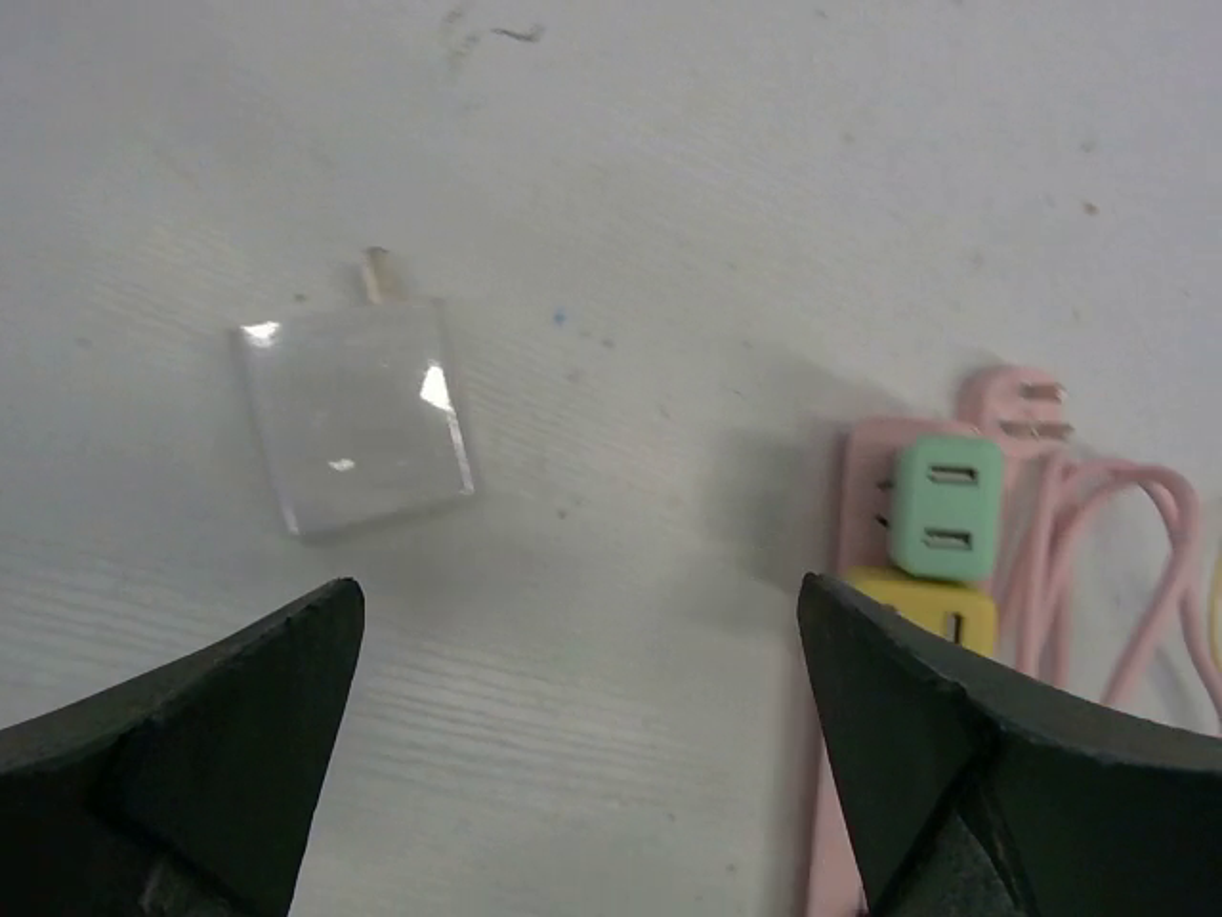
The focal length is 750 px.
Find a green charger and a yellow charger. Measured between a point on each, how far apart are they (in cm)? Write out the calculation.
Green charger: at (948, 476), depth ≈ 20.8 cm
Yellow charger: at (957, 612), depth ≈ 21.0 cm
Offset in the image plane ≈ 3.9 cm
Depth offset = 21.0 − 20.8 = 0.2 cm
Straight-line distance = √(offset in the image plane² + depth offset²) = √(3.9² + 0.2²) = 3.9 cm
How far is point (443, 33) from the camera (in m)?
0.227
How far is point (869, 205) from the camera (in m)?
0.283
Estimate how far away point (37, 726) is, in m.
0.081
